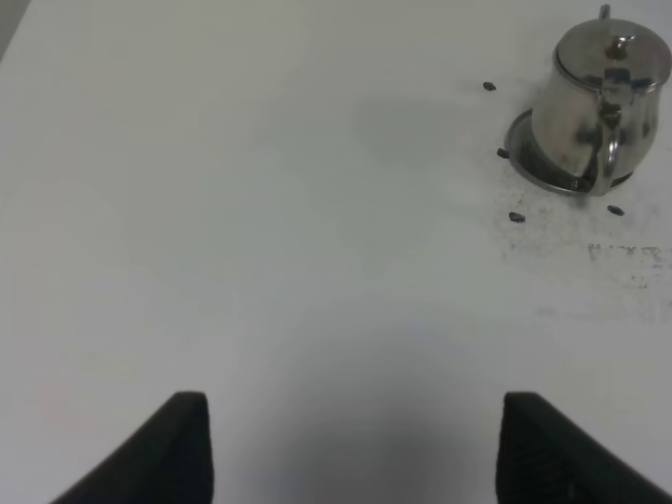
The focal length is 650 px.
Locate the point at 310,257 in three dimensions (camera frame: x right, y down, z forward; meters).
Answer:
(-0.017, 0.004, 0.437)

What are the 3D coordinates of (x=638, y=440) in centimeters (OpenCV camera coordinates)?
(16.5, 10.3, 36.3)

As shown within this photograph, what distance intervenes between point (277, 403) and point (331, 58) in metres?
0.31

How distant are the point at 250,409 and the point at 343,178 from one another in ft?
0.60

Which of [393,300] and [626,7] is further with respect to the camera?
[626,7]

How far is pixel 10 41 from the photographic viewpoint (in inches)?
22.88

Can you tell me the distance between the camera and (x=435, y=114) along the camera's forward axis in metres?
0.51

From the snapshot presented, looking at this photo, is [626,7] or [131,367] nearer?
[131,367]

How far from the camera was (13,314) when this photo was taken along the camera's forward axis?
0.42 meters

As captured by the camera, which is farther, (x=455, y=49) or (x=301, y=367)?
(x=455, y=49)

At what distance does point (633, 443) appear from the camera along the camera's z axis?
36.2 centimetres

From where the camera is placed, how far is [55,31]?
0.59m

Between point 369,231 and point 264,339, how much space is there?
105mm

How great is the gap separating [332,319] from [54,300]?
0.18 metres

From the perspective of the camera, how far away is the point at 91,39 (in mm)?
578

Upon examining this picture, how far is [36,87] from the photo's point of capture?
544 millimetres

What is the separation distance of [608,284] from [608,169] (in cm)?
8.0

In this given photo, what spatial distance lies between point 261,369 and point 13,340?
156 millimetres

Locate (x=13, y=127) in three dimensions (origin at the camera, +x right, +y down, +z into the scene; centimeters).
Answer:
(-25.2, -9.7, 51.7)

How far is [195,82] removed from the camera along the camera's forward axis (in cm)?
54.1

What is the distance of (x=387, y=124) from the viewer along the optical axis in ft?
1.66
